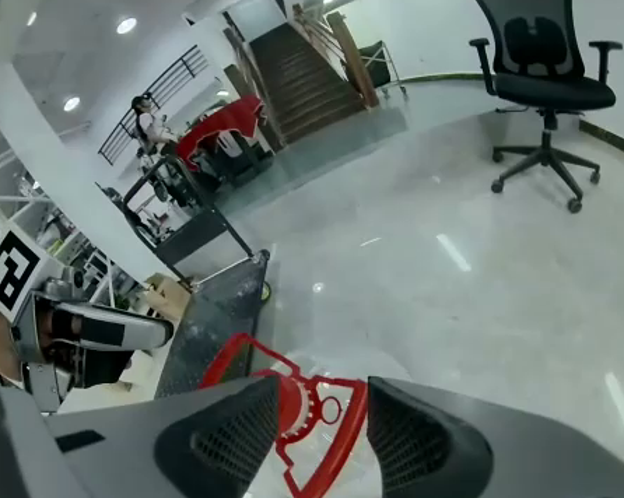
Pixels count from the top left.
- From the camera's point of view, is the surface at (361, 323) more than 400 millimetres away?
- yes
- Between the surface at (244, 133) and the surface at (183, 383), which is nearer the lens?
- the surface at (183, 383)
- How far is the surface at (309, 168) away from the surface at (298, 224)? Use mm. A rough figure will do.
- 424 millimetres
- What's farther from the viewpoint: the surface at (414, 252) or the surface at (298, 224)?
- the surface at (298, 224)
